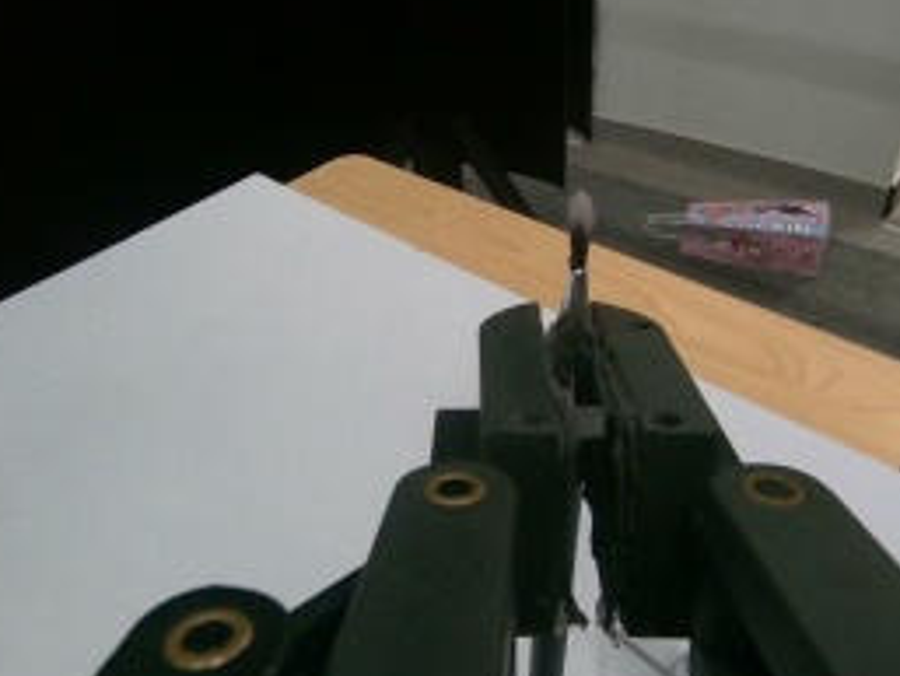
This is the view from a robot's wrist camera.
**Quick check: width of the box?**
I'd put it at 13 centimeters.

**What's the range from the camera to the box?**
146 centimeters from the camera.

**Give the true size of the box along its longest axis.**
I'd put the box at 27 centimeters.

